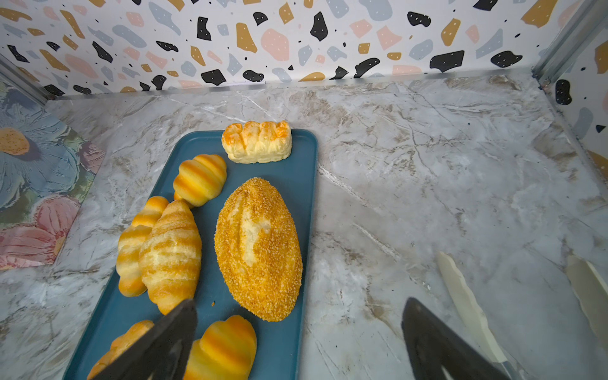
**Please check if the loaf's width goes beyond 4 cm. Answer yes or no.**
yes

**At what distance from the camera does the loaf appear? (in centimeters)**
23.0 cm

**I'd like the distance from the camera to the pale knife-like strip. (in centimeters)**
20.1 cm

